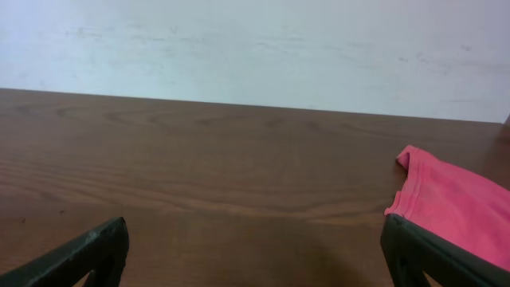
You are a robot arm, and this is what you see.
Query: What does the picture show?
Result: A reddish-pink cloth lies at the right of a brown wood-grain surface in front of a pale wall, with dark gripper fingers at the lower corners.
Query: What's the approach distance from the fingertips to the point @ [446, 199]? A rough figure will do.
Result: Looks like 216 mm.
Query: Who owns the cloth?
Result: Can't tell from the photo.
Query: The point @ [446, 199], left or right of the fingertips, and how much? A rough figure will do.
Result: Estimate: 263 mm to the right.
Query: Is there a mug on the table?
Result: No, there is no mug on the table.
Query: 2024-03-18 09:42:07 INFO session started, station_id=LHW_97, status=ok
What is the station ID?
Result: LHW_97
